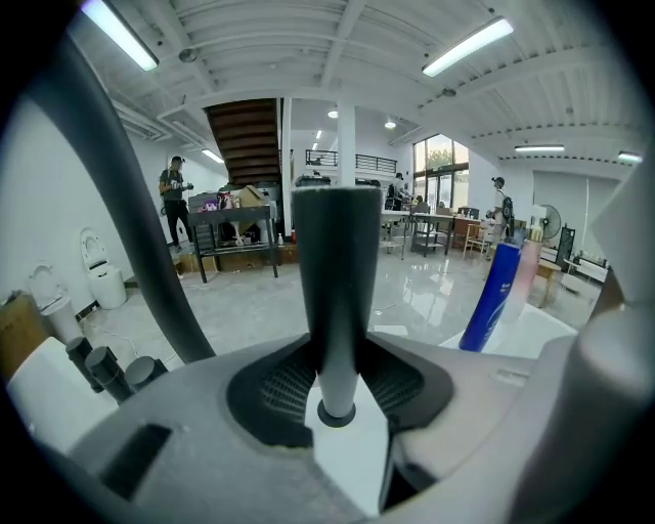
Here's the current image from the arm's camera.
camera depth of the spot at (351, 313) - 0.07 m
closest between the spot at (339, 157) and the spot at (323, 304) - the spot at (323, 304)
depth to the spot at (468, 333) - 0.18 m
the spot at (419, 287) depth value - 1.58 m
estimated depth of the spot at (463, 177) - 4.65 m
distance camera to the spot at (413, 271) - 2.00 m
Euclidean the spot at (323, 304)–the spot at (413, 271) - 2.26 m
